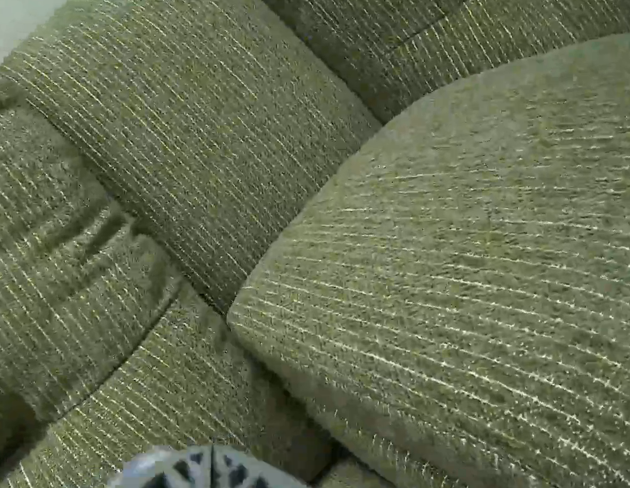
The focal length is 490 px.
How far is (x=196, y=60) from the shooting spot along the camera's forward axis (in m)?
0.508

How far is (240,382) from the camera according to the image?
374 millimetres

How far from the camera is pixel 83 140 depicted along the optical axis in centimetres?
45.4

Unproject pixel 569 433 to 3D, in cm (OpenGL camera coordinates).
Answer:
(8.5, -6.0, -15.8)

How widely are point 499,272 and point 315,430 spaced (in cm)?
25.5

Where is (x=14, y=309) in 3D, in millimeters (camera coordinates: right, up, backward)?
(-215, -43, -314)

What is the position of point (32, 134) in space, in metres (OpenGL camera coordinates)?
(-0.229, 0.098, -0.375)

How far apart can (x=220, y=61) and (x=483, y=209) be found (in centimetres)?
36.2

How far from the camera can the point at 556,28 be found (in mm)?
505

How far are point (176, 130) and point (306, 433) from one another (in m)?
0.318

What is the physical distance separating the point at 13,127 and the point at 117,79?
138 millimetres

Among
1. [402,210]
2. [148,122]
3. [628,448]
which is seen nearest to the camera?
[628,448]

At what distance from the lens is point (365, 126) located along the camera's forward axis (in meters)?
0.573

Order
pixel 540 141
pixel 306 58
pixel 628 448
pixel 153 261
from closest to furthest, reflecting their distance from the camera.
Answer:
pixel 628 448 < pixel 540 141 < pixel 153 261 < pixel 306 58

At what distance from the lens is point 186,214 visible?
477 millimetres

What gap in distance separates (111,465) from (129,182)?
272 millimetres

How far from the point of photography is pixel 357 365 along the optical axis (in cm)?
24.2

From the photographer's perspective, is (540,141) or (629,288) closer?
(629,288)

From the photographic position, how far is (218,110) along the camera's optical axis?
1.659 ft

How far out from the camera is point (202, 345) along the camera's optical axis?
1.219 ft

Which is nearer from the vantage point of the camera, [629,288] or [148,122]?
[629,288]

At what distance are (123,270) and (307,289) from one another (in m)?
0.154
